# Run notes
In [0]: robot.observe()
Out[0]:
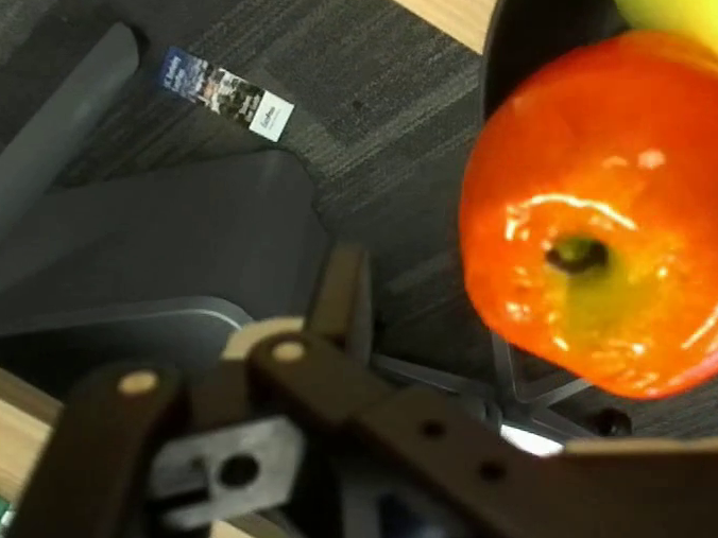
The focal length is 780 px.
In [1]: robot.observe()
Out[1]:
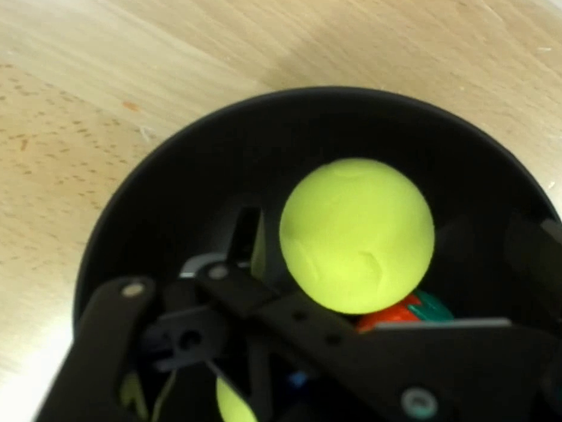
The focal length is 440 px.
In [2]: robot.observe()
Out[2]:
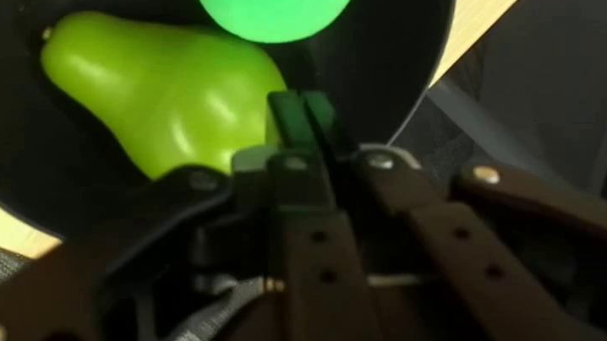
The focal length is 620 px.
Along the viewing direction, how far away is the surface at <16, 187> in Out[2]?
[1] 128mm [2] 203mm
2
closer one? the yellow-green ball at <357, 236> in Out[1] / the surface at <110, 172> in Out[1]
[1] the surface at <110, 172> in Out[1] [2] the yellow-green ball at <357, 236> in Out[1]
2
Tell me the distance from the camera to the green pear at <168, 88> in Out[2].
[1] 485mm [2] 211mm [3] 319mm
2
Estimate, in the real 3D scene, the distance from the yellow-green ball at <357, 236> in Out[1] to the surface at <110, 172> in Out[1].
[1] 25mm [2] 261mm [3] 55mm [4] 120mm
4
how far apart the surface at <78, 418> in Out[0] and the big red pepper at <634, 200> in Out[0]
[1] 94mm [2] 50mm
1
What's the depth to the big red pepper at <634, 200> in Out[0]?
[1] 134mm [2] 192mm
1
